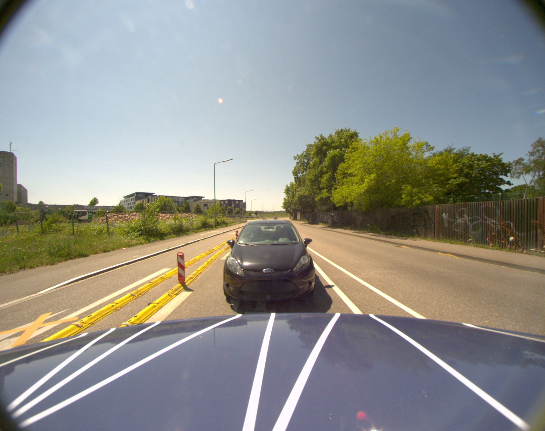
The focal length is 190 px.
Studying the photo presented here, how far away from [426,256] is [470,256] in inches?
53.6

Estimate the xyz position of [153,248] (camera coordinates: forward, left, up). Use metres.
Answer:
(10.29, 6.46, -1.63)

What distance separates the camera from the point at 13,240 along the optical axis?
12126 mm

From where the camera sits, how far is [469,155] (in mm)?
46079

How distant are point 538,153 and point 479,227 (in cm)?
6686

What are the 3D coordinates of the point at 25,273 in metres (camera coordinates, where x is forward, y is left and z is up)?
(5.72, 7.42, -1.68)

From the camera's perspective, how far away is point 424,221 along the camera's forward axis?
1169cm

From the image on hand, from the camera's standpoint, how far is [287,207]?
68.1 meters

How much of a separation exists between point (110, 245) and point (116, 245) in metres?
0.24

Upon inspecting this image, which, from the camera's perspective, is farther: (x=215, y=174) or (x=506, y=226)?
(x=215, y=174)

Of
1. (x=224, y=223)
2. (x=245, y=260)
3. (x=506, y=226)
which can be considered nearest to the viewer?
(x=245, y=260)

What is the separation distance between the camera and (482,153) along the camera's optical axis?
44.6 metres

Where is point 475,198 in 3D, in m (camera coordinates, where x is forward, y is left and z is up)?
(43.04, -45.45, 4.38)

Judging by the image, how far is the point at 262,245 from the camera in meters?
5.64

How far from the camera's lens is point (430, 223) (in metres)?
11.3

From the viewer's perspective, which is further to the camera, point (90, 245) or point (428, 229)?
point (428, 229)

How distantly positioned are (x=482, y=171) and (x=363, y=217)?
169 feet

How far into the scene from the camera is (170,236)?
48.4ft

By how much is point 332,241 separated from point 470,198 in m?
54.0

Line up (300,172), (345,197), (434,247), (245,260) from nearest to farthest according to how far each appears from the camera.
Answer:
(245,260) → (434,247) → (345,197) → (300,172)

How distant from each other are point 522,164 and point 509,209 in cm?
6789

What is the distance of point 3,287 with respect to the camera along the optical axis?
474cm
